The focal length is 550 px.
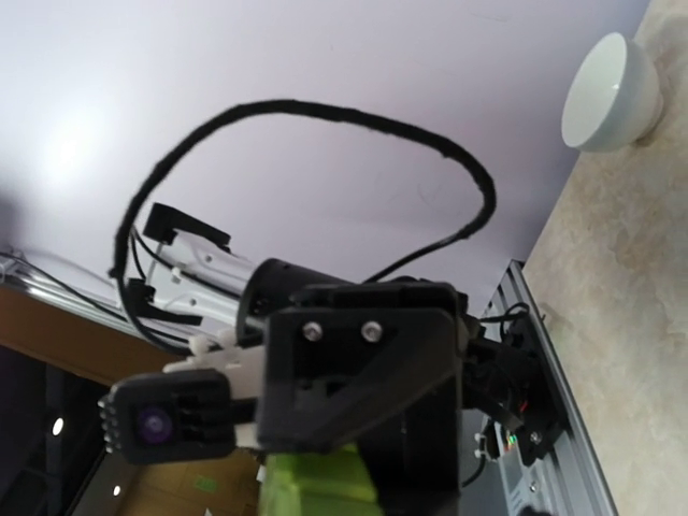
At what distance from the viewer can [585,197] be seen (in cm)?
58.3

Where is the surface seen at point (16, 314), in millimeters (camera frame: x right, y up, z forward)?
(-1049, -182, 1628)

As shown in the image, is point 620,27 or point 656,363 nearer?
point 656,363

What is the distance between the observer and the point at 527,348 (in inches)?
23.31

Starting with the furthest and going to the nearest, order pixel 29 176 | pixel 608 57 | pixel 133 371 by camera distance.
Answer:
1. pixel 133 371
2. pixel 29 176
3. pixel 608 57

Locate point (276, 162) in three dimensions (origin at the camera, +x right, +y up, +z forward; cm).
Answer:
(-8.1, 12.5, 70.8)

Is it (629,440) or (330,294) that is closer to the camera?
(330,294)

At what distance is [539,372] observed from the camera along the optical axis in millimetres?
539

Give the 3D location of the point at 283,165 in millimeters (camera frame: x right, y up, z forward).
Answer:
(-72, 122, 708)

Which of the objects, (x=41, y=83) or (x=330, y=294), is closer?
(x=330, y=294)

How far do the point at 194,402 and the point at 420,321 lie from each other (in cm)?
9.9

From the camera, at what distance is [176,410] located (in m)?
0.211

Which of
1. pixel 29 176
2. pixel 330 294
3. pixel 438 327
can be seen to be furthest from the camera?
pixel 29 176

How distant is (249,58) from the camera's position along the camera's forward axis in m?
0.633

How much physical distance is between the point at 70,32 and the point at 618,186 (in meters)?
0.668

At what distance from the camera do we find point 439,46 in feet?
2.007

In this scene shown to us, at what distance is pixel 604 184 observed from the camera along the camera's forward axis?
545mm

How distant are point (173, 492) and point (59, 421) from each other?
131.7 cm

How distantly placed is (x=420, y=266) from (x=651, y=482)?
1.567 feet

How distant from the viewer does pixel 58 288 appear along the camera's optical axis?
31.85 inches

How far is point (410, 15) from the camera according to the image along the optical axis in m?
0.597

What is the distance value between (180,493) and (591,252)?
5440mm

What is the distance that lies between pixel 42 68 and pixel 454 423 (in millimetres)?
709
